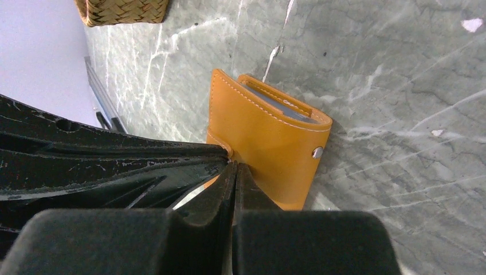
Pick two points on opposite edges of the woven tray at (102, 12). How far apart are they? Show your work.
Physical span ≈ 6.8 cm
Edge pixels: (79, 13), (164, 13)
Span in the image = 164 - 79 = 85 px
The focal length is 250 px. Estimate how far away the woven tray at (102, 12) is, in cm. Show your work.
Depth = focal length × physical span / span in the image = 250 × 6.8 / 85 = 20.0 cm
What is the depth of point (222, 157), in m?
0.149
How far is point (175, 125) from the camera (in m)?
0.280
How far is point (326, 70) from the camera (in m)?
0.116
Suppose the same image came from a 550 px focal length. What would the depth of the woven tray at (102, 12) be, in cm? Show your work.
Depth = focal length × physical span / span in the image = 550 × 6.8 / 85 = 44.0 cm
